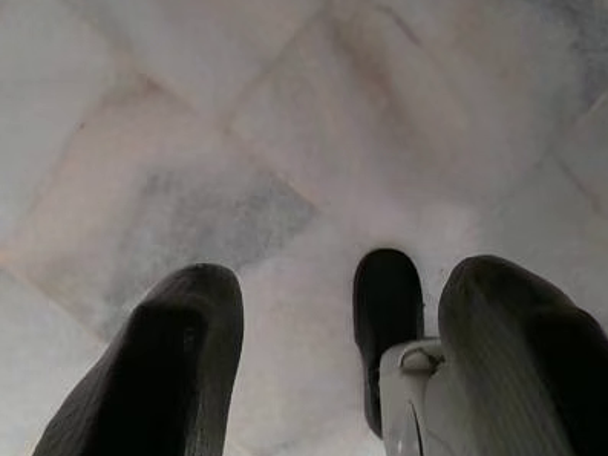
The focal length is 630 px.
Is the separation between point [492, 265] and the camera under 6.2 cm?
no
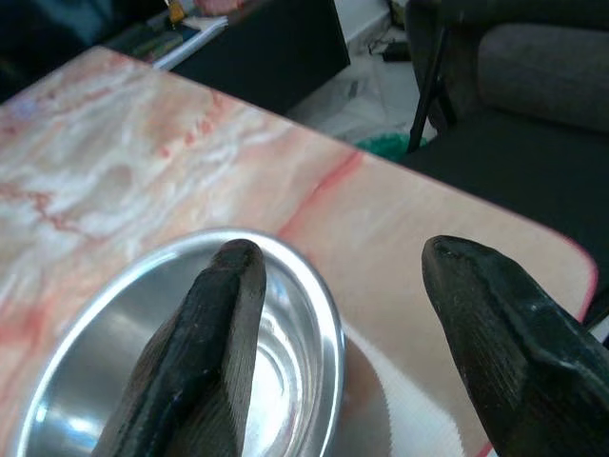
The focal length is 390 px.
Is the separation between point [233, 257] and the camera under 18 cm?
yes
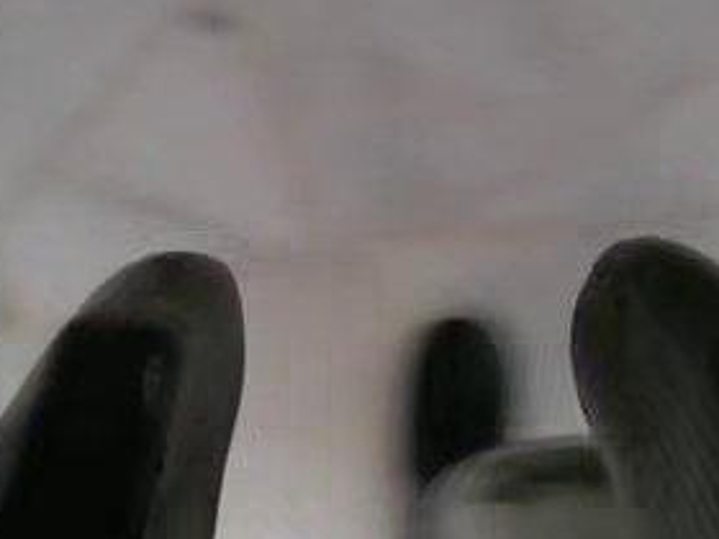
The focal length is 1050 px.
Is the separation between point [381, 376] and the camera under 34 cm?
no
